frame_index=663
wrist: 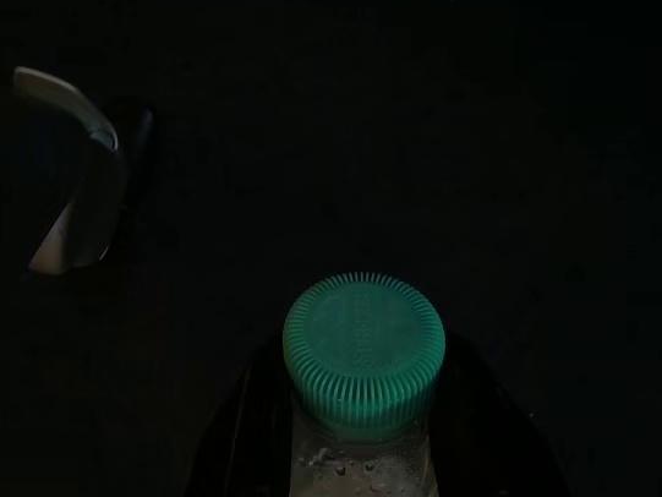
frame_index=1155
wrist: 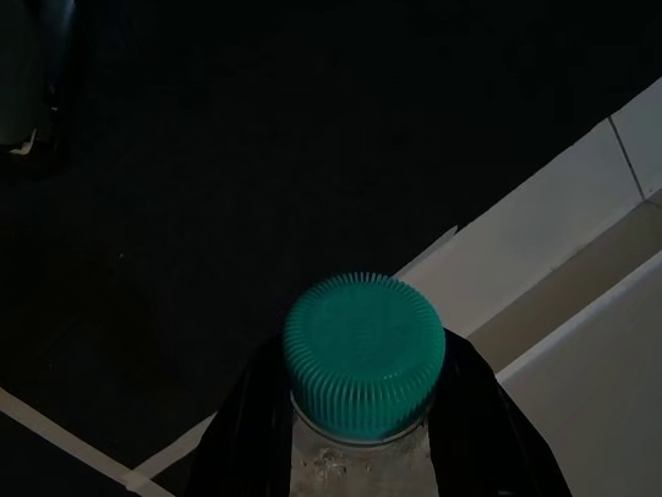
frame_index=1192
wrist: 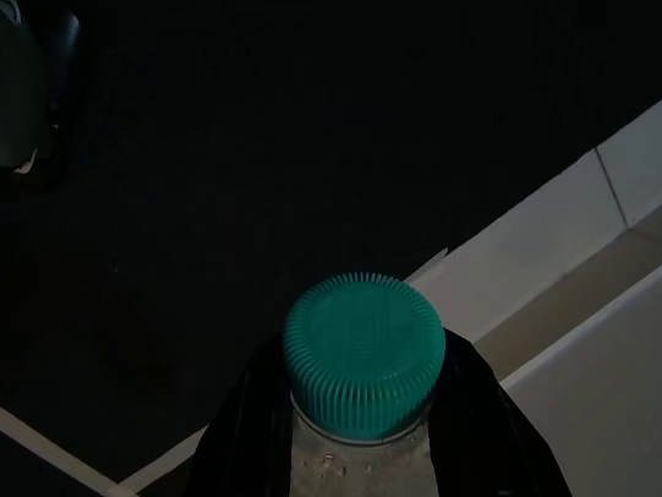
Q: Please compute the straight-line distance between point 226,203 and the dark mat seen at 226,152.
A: 56 mm.
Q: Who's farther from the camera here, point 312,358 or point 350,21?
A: Point 350,21.
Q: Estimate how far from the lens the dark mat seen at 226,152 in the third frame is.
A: 527 mm.
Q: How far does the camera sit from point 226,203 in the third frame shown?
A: 541 mm.
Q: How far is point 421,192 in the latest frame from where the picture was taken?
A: 582 mm.
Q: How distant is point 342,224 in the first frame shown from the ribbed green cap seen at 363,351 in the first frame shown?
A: 501 mm.
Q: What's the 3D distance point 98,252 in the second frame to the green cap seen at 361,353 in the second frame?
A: 515 mm.
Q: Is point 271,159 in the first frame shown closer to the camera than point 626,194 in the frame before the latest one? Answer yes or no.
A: Yes.
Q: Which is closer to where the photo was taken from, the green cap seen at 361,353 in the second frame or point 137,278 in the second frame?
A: The green cap seen at 361,353 in the second frame.
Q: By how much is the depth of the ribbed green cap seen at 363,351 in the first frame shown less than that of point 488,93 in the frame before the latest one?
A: 476 mm.
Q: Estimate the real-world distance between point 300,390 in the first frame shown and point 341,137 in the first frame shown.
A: 503 mm.
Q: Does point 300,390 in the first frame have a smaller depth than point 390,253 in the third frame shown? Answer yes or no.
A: Yes.
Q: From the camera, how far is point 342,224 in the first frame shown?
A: 581 mm.
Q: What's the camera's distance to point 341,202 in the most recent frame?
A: 565 mm.
